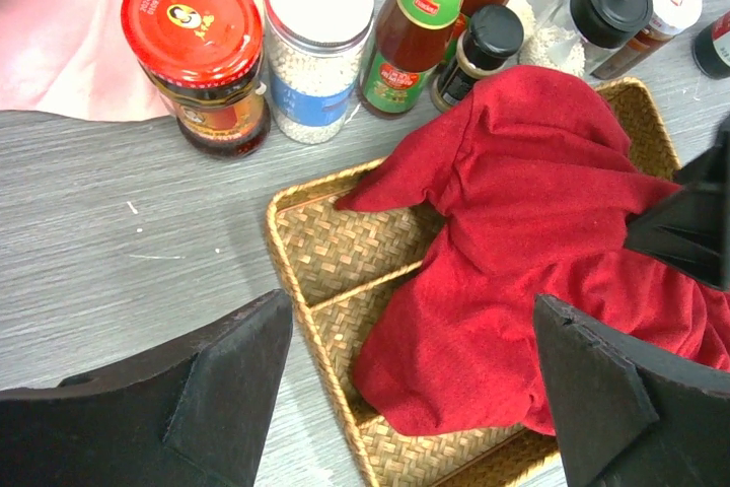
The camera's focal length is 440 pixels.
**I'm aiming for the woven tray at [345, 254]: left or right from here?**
left

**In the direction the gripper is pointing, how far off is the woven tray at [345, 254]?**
14.3 cm

